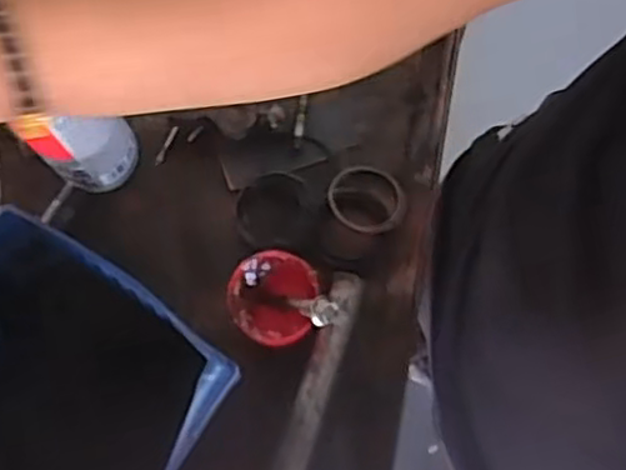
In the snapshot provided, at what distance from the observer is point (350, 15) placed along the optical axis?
1.100 feet

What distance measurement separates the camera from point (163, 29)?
30.0cm

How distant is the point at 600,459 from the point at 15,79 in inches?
11.99

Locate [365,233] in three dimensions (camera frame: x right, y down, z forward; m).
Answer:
(0.041, -0.001, 0.633)

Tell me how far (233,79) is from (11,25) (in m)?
0.09

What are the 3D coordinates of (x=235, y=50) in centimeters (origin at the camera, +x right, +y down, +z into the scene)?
(-3.0, -7.2, 32.1)

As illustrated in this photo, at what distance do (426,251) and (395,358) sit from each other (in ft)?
0.29

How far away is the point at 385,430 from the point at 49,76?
0.39 metres

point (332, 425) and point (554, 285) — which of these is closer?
point (554, 285)

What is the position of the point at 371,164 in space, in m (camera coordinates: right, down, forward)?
(0.047, -0.056, 0.654)

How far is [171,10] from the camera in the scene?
299 millimetres

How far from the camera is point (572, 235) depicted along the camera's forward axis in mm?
394

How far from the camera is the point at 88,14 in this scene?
0.927 ft

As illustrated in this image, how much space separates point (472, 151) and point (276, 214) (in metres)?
0.17

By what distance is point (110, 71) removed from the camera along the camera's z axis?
29.8 centimetres

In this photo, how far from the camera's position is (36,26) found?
0.896 ft

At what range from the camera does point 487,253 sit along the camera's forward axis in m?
0.45

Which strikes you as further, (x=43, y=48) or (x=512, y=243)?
(x=512, y=243)

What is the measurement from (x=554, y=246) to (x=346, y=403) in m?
0.23

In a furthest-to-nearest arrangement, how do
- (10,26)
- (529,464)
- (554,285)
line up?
(529,464) → (554,285) → (10,26)

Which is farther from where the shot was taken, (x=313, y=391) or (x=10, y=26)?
(x=313, y=391)

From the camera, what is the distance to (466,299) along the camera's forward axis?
47.8 centimetres

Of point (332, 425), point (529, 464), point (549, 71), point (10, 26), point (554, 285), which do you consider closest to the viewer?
point (10, 26)
